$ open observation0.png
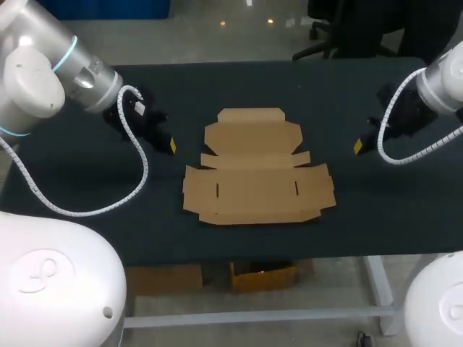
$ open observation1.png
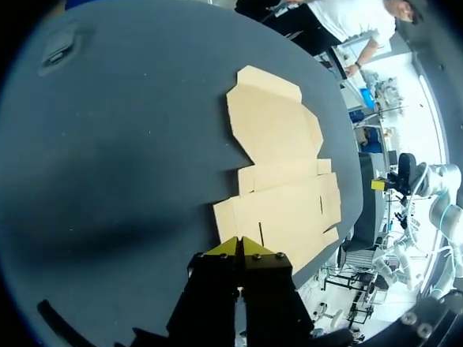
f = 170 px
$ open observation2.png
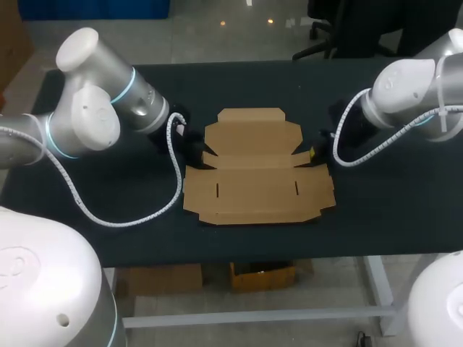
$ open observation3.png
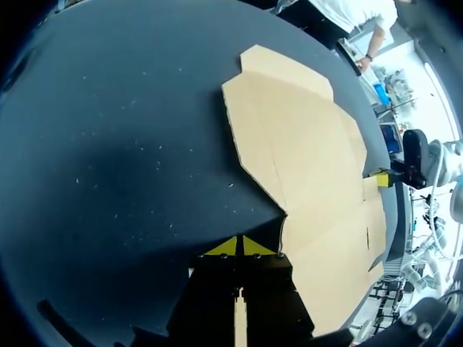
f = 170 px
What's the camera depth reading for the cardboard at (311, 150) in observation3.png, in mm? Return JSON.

{"value_mm": 154}

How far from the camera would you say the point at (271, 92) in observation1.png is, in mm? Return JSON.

{"value_mm": 292}

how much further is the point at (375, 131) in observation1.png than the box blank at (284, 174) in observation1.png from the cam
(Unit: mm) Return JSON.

{"value_mm": 2461}

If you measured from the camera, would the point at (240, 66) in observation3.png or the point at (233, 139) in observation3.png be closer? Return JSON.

{"value": "point at (233, 139) in observation3.png"}

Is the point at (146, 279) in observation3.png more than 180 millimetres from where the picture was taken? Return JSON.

{"value": false}

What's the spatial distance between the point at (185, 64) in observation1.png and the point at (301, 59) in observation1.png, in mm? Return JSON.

{"value_mm": 427}

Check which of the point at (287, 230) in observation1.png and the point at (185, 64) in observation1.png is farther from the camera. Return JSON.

{"value": "point at (287, 230) in observation1.png"}

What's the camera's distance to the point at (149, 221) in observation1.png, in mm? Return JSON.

{"value_mm": 159}

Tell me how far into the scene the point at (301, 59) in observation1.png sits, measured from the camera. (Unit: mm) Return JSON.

{"value_mm": 419}

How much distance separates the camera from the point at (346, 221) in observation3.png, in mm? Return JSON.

{"value_mm": 164}

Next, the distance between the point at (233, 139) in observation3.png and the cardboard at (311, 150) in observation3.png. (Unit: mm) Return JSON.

{"value_mm": 86}

